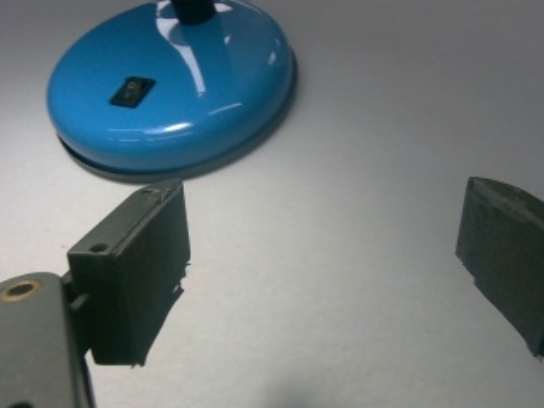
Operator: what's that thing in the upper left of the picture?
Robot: it's a shiny blue round base with a dark post on top, maybe the bottom of a desk lamp.
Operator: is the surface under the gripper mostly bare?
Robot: yes, mostly bare
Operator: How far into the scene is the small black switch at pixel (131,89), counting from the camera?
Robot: roughly 19.1 cm
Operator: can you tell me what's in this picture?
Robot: two dark gripper fingers are held open over a plain greyish surface, with a glossy blue round base with a black switch behind them.
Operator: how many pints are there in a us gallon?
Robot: there are 8 pints in a us gallon.
